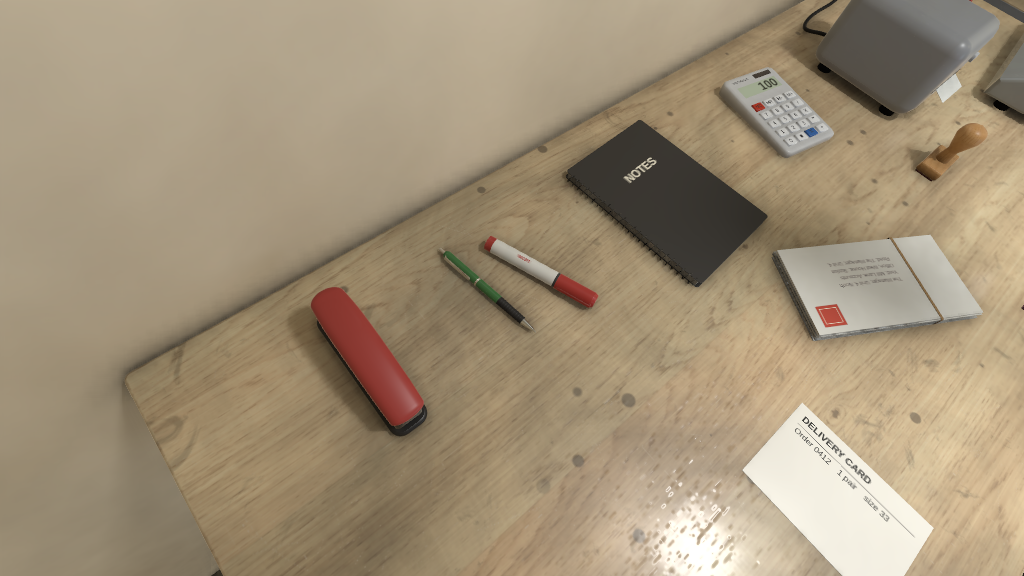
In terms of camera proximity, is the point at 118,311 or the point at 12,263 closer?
the point at 12,263

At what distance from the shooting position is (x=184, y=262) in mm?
402

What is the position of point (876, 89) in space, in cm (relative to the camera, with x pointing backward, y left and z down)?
(-72.8, -53.9, -29.3)

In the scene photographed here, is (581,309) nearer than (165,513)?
Yes

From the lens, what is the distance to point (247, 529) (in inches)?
15.72

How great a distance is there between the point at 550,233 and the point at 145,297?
1.285ft

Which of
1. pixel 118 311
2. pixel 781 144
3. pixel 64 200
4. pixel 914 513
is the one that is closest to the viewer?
pixel 64 200

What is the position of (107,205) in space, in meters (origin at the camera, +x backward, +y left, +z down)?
(-0.325, 0.267, -0.054)

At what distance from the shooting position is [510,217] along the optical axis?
57.9 cm

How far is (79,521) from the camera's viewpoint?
0.58 metres

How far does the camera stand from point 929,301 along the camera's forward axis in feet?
1.87

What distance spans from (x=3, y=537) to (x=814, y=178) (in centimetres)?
103.2

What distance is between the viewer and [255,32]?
1.005 feet

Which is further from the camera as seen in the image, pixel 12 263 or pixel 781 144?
pixel 781 144

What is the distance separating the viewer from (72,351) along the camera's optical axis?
39.3 cm

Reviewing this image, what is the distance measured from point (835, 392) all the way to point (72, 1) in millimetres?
667

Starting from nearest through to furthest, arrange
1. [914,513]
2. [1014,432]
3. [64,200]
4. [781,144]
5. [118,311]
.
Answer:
[64,200] → [118,311] → [914,513] → [1014,432] → [781,144]

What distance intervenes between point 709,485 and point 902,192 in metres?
0.52

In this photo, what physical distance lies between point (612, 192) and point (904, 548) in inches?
17.73

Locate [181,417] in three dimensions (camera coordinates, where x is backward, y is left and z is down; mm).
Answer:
(-434, 292, 114)

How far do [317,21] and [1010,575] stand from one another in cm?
73.8

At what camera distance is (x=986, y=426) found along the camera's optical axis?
51.6 cm

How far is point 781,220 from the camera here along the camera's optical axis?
2.046ft
